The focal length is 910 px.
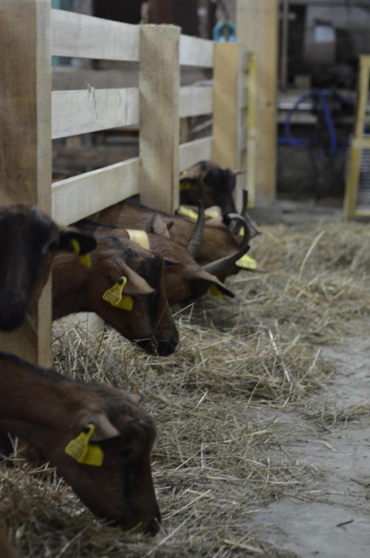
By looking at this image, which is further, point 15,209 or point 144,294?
point 144,294

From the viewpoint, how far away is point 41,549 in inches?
120

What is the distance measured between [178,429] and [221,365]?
103 cm

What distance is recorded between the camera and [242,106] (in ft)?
33.0

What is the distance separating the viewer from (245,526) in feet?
11.5

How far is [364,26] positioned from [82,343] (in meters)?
12.2

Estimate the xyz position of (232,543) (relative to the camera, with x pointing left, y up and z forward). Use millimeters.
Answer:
(-174, -961, 3313)

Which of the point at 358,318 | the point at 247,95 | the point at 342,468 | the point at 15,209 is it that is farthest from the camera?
the point at 247,95

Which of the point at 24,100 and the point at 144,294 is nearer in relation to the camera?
the point at 24,100

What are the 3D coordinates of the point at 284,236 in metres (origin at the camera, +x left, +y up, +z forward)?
(-1.09, 0.47, 10.01)

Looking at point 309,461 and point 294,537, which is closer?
point 294,537

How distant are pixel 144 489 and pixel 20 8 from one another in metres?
1.97

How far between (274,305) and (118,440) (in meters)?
3.98

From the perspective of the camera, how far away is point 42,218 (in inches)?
132

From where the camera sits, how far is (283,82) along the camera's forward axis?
14.9 metres

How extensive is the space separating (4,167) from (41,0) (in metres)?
0.70

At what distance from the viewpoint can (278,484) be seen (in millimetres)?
3945

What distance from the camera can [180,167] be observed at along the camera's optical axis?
749 cm

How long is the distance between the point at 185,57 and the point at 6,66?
157 inches

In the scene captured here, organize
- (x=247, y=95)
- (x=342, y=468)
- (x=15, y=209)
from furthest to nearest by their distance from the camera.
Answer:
(x=247, y=95), (x=342, y=468), (x=15, y=209)

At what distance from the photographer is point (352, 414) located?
4.91m

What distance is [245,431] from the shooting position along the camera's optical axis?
451 centimetres

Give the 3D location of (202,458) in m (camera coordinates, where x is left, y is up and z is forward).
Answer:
(-0.08, -0.81, 4.09)
